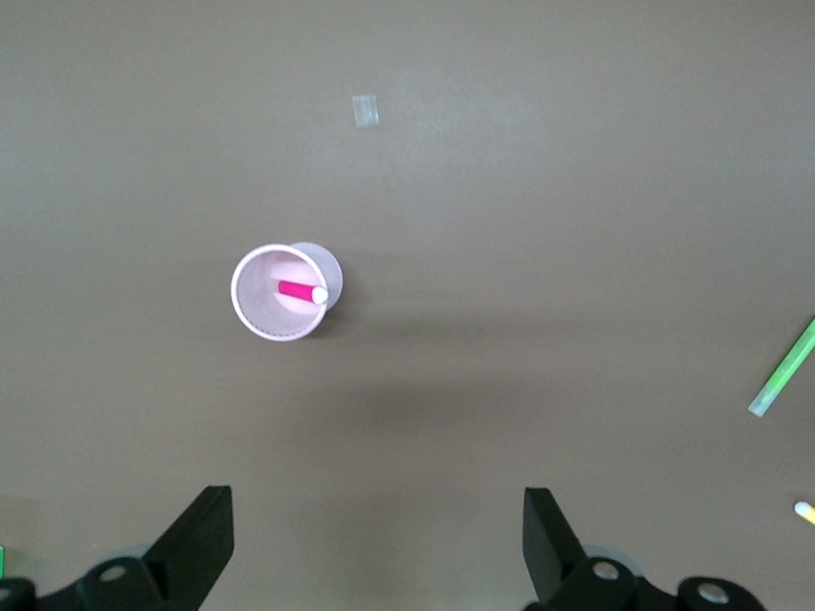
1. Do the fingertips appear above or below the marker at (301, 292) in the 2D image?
below
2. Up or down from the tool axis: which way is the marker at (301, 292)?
up
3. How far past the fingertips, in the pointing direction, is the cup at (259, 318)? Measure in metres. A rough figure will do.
about 0.32 m
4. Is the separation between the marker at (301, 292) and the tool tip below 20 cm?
no
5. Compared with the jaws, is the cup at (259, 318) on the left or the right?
left
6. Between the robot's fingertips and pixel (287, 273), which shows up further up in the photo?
pixel (287, 273)
